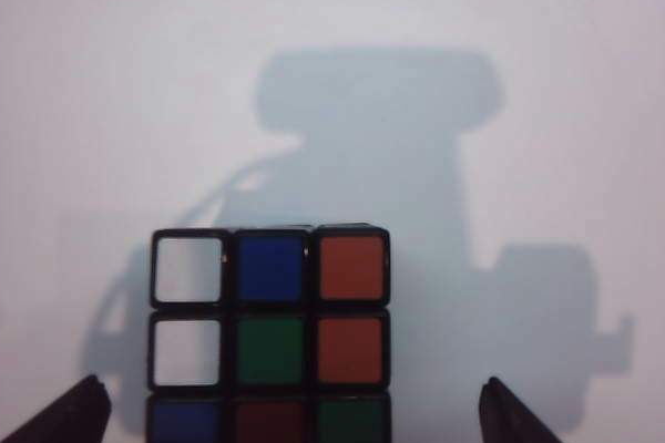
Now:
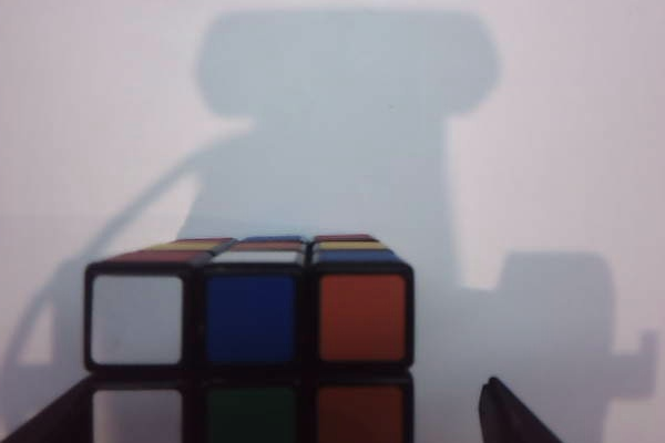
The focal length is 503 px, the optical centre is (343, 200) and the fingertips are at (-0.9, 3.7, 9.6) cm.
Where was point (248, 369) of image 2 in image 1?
[267, 306]
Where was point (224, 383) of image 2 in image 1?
[251, 316]
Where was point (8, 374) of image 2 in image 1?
[93, 344]
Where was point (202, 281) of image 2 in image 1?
[234, 243]
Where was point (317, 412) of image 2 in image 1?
[318, 336]
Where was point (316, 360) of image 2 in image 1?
[317, 298]
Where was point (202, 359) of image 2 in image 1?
[234, 298]
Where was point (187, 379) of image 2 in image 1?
[224, 313]
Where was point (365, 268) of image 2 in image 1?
[353, 232]
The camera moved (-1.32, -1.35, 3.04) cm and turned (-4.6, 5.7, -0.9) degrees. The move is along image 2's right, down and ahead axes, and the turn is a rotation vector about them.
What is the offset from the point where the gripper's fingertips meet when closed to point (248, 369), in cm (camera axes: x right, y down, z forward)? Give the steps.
Match in image 1: (267, 306)
Lens distortion: small
Corrected for the turn = (267, 306) rotated by (4.6, -5.7, 0.9) degrees = (215, 265)
Parallax in y = 265 - 369 = -104 px
Pixels from centre = 265 - 200 = 65 px
Depth = (focal length · move down - pixels from centre · move ahead) / parallax = (503 · (-1.35) - 65 · 3.04) / (-104) = (-679.05 - 197.6) / (-104) = -876.65 / (-104) = 8.4 cm
Right of the camera = (x - centre x) · depth / focal length = (248 - 343) · 8.4 / 503 = -1.6 cm
Down from the camera = (y - centre y) · depth / focal length = (369 - 200) · 8.4 / 503 = 2.8 cm
Offset = (right, down, depth) - fingertips = (-1.6, 2.8, 8.4) - (-0.9, 3.7, 9.6) = (-0.7, -0.9, -1.2) cm
Between the fingers? maybe
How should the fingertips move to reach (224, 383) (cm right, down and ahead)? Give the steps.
Match in image 1: (251, 316)
Lens distortion: small
Corrected for the turn = (251, 316) rotated by (4.6, -5.7, 0.9) degrees = (198, 274)
Parallax in y = 274 - 383 = -109 px
Pixels from centre = 274 - 200 = 74 px
Depth = (focal length · move down - pixels from centre · move ahead) / parallax = (503 · (-1.35) - 74 · 3.04) / (-109) = (-679.05 - 224.96) / (-109) = -904.01 / (-109) = 8.3 cm
Right of the camera = (x - centre x) · depth / focal length = (224 - 343) · 8.3 / 503 = -2.0 cm
Down from the camera = (y - centre y) · depth / focal length = (383 - 200) · 8.3 / 503 = 3.0 cm
Offset = (right, down, depth) - fingertips = (-2.0, 3.0, 8.3) - (-0.9, 3.7, 9.6) = (-1.1, -0.7, -1.3) cm
Between the fingers? maybe
